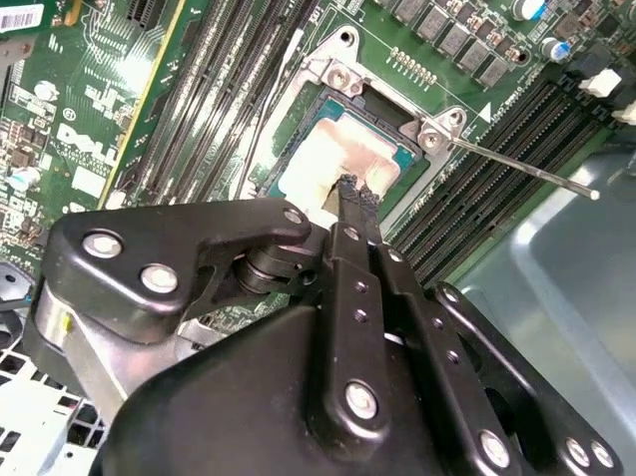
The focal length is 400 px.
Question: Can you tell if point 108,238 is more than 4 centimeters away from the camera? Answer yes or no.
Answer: Yes.

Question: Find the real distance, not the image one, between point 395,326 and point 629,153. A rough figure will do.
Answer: 14 centimeters.

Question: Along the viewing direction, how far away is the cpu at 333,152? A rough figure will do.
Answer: 17 centimeters.

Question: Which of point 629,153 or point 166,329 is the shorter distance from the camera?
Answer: Point 166,329.

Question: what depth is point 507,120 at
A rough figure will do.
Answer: 17 centimeters.

